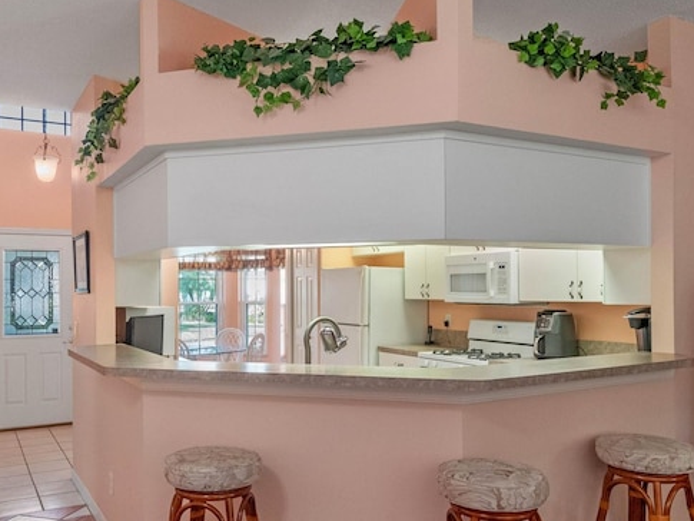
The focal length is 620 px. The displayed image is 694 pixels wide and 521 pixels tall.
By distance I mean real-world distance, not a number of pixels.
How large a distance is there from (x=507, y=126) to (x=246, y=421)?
160cm

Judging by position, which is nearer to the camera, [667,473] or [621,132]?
[667,473]

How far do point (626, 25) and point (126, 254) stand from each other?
2.97 meters

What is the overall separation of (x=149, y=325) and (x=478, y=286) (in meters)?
2.34

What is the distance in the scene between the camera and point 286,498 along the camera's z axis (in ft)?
8.07

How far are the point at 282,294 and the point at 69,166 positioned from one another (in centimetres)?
352

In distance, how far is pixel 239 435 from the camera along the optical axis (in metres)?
2.49

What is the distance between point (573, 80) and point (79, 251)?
317 cm

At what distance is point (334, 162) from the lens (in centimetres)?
268

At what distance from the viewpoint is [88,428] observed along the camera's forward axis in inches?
147

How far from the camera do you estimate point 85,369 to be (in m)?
3.79

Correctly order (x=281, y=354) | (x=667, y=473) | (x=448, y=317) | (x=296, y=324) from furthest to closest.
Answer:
(x=281, y=354)
(x=296, y=324)
(x=448, y=317)
(x=667, y=473)

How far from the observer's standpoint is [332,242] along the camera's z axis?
270cm

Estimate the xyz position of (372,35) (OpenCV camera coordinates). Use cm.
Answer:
(10, -90, 255)

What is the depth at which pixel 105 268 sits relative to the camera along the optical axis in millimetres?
3771

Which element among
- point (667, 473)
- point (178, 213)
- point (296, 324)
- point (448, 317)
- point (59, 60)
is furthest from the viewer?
point (296, 324)

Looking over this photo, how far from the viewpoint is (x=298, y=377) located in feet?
7.69

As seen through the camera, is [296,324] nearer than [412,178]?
No

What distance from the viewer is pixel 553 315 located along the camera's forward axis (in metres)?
4.16

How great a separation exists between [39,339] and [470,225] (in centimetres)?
511

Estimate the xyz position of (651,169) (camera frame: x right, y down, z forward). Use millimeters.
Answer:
(1500, -444, 3196)

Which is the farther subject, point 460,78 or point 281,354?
point 281,354

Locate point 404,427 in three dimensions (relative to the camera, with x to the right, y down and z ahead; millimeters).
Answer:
(219, 642, 2377)
